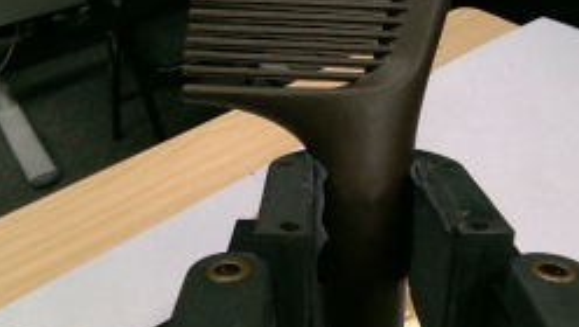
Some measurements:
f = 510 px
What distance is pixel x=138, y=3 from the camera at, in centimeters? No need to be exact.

About 110 cm

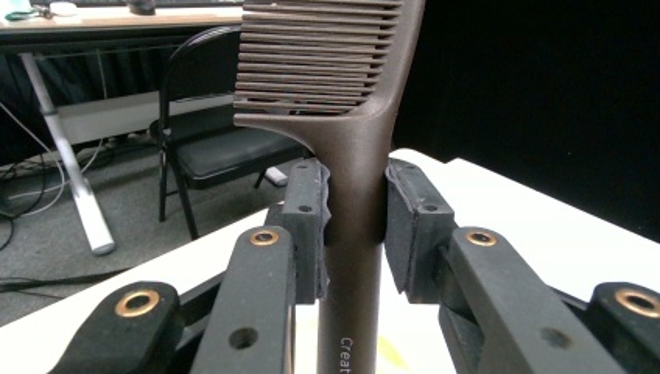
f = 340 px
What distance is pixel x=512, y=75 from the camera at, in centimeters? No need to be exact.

About 102 cm

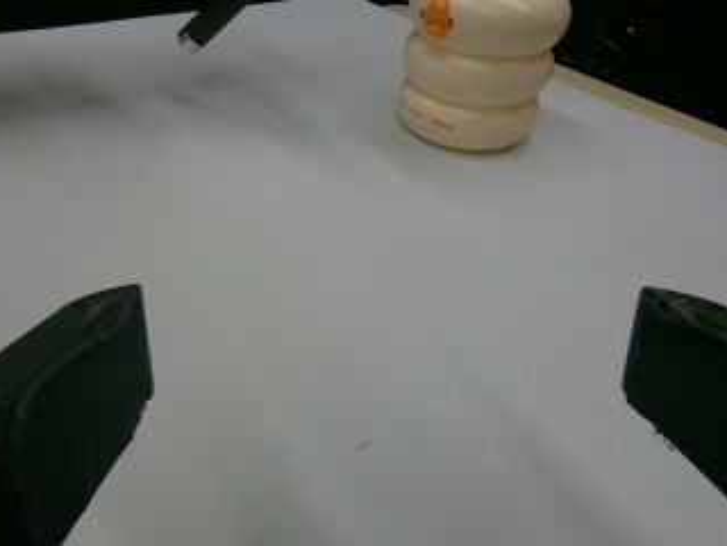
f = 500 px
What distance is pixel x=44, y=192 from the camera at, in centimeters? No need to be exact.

About 28 cm

